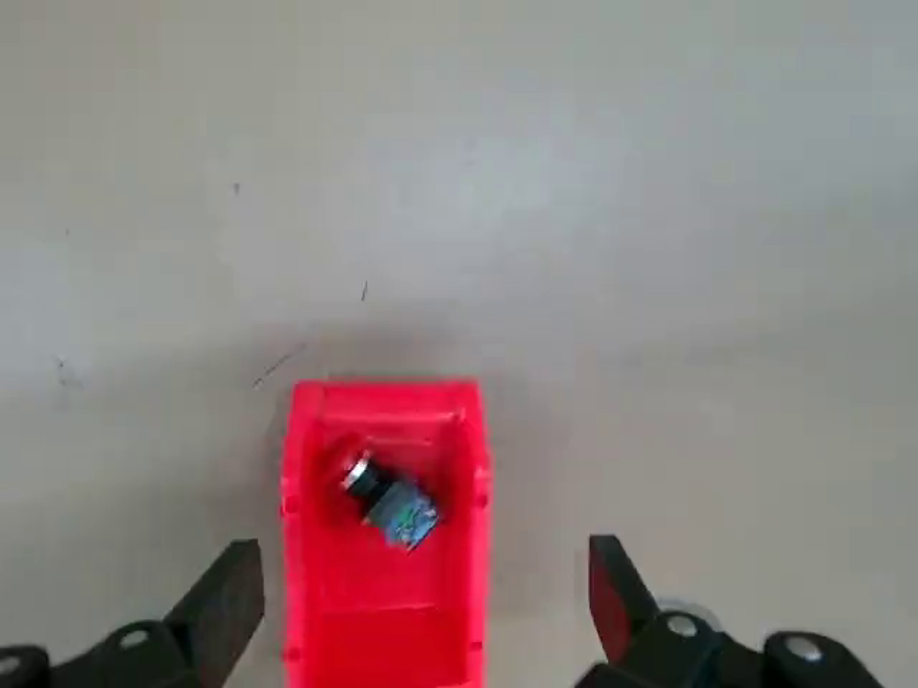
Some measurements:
The off-center distance of the red box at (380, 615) from the gripper centerline is 5cm left.
The camera is separated from the red box by 37cm.
